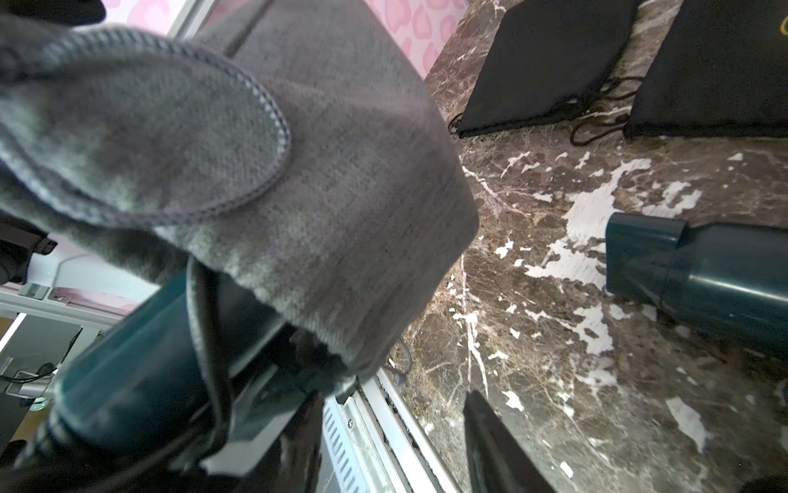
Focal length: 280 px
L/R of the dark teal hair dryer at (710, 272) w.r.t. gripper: Right
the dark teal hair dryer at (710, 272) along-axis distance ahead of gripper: 7.1 centimetres
